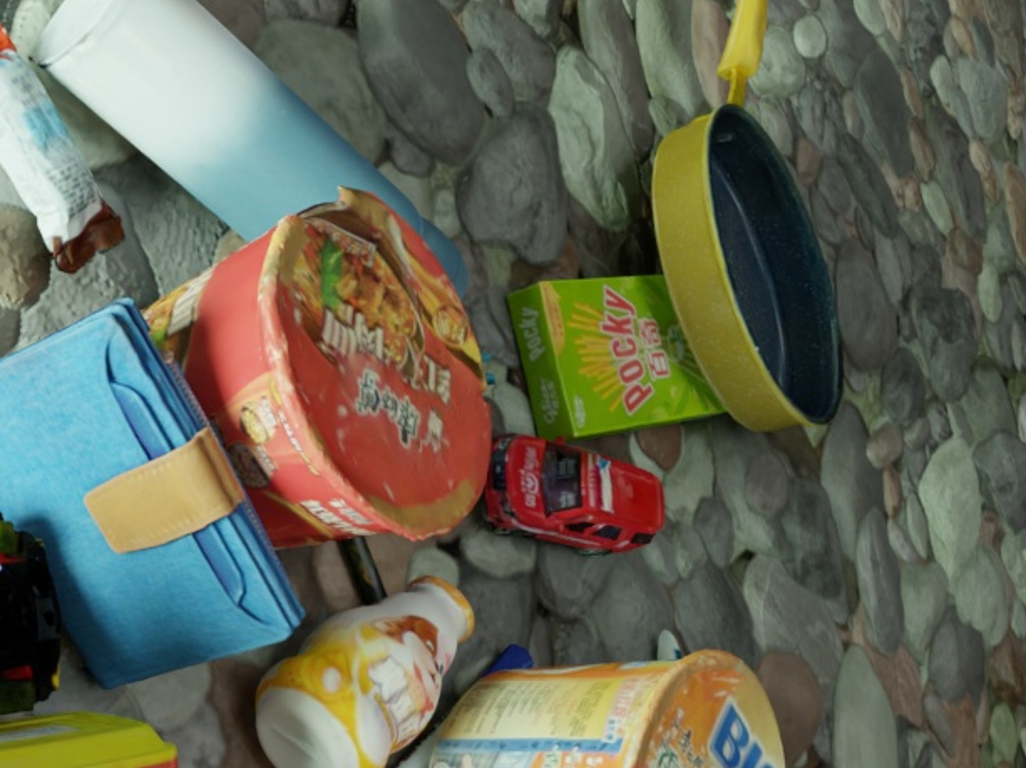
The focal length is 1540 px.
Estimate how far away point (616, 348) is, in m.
0.844
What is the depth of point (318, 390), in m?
0.553
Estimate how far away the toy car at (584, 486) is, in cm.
78.8
